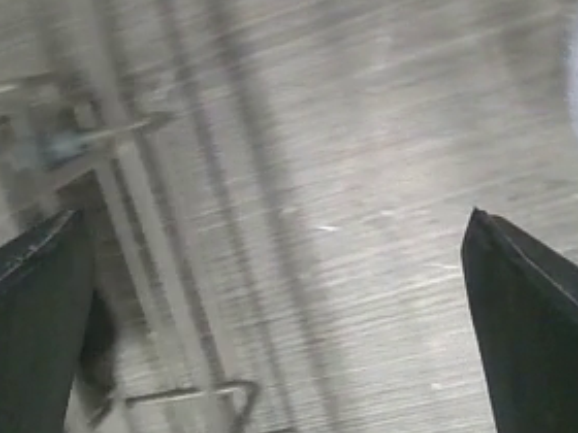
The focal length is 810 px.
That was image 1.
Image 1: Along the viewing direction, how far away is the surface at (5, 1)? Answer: 331 mm
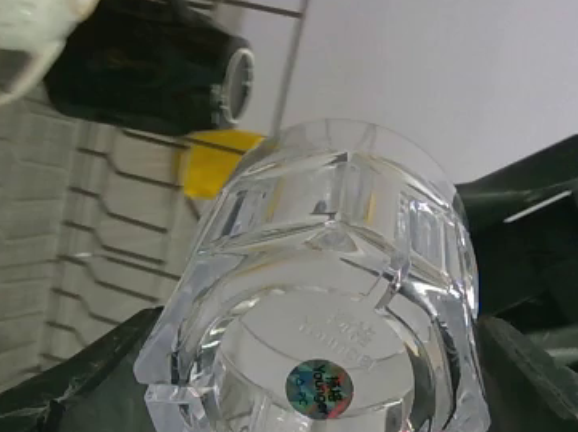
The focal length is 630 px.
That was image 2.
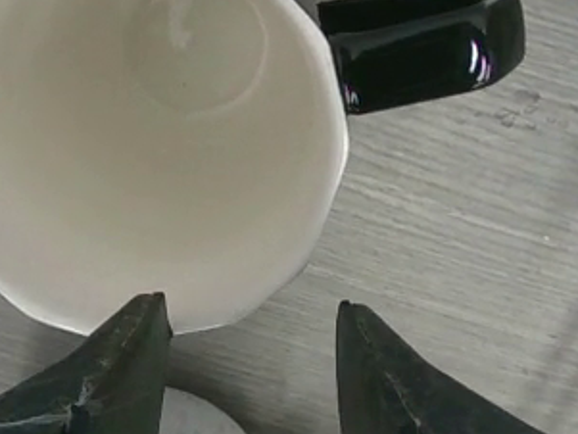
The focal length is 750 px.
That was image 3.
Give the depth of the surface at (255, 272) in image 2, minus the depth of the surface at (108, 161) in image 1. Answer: -236 mm
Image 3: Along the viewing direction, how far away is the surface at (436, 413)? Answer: 88 mm
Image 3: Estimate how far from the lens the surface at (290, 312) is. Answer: 276 mm
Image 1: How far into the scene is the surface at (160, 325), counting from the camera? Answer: 362 mm
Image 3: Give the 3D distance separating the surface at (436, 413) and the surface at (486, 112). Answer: 172 mm
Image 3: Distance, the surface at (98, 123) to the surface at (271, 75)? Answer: 63 mm
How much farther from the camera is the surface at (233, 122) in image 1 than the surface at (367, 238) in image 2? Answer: 218 mm
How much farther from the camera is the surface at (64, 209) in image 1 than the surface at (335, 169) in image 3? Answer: 219 mm
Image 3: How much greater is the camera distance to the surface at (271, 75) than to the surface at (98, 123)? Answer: 38 mm
